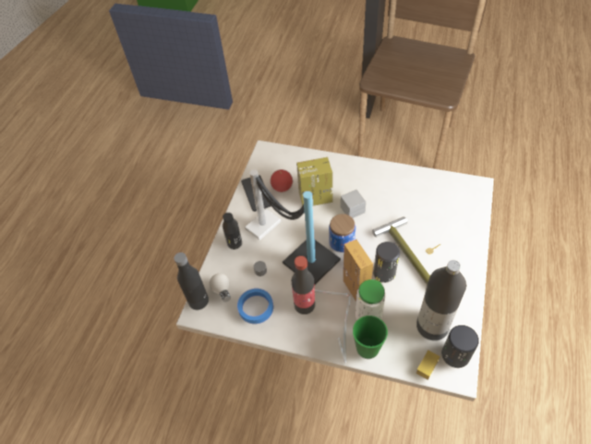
| line length the bottle at (x=441, y=301) to the box at (x=316, y=179) (m) | 0.56 |
| the box at (x=316, y=179) or the can at (x=460, y=346) farther away | box |
| depth to the point at (x=133, y=227) (m) | 2.52 |
| the hammer at (x=403, y=244) camera range (m) | 1.56 |
| the can at (x=460, y=346) to the hammer at (x=403, y=244) dist (m) | 0.38 |
| the bottle at (x=441, y=301) camera distance (m) | 1.24 |
